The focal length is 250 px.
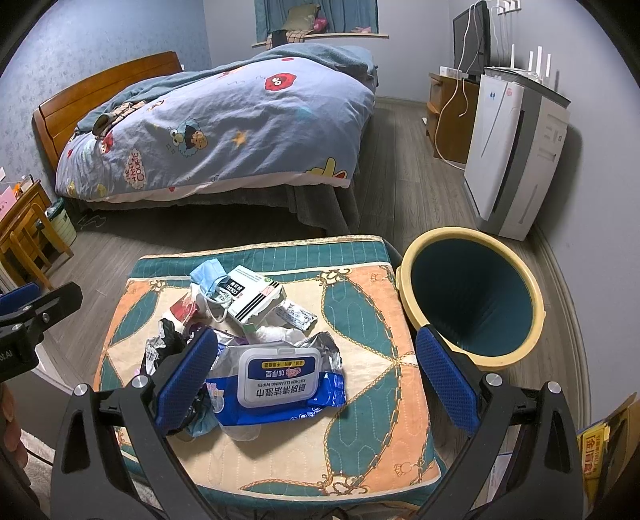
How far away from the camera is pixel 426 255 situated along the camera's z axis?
0.39m

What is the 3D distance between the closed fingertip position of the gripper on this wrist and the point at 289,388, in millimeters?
139

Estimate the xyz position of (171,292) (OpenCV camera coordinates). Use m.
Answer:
(-0.260, 0.054, 0.382)

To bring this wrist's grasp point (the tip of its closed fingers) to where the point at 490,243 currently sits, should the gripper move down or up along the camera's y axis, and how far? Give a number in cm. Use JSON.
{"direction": "up", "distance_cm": 7.1}

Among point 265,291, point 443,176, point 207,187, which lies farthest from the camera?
point 443,176

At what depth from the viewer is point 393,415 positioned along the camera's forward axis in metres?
0.23

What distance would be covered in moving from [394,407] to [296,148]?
468 millimetres

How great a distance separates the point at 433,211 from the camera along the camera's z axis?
86.2 cm

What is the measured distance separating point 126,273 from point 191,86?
0.74 m

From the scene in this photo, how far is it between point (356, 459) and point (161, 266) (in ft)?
1.49

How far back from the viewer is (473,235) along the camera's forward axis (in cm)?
38.0

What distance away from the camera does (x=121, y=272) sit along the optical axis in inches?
29.66

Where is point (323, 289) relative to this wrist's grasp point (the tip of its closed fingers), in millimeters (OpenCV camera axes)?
(8, 5, 236)

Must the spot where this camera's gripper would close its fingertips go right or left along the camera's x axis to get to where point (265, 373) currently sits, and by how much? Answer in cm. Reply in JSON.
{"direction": "left", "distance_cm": 5.0}

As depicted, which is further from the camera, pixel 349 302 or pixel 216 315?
pixel 349 302

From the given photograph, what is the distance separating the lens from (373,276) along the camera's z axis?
0.37 metres

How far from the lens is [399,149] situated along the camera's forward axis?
1278 millimetres

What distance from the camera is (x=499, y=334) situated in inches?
14.04

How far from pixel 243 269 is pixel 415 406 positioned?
312mm

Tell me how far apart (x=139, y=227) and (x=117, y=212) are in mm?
373

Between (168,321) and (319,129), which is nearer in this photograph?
(168,321)

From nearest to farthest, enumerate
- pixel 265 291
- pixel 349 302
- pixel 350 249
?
pixel 265 291 < pixel 349 302 < pixel 350 249

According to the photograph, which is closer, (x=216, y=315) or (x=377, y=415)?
(x=377, y=415)

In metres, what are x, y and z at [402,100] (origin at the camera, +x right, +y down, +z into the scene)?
(1.021, -1.931, 2.340)

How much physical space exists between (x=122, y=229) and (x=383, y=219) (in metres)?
1.22

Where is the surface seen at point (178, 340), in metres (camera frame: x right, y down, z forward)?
(-0.152, 0.086, 0.229)

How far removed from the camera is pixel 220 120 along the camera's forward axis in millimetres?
513
